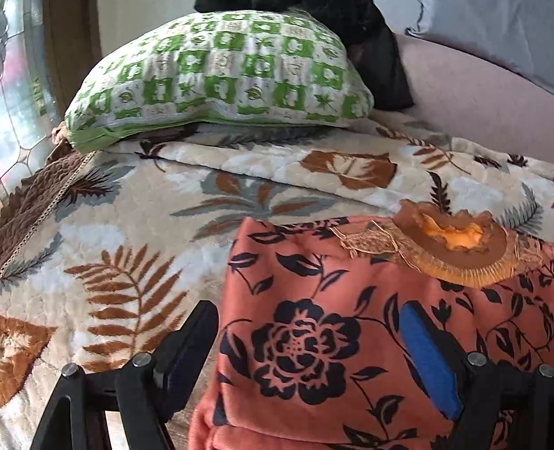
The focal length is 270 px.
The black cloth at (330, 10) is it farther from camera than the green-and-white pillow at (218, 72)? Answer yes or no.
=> Yes
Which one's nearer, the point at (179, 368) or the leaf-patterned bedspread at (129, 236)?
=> point at (179, 368)
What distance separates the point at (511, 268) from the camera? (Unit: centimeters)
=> 21.9
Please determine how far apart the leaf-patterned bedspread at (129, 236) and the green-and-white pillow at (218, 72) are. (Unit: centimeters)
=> 23.8
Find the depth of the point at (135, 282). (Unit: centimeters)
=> 22.6
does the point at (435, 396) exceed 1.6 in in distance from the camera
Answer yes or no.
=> Yes
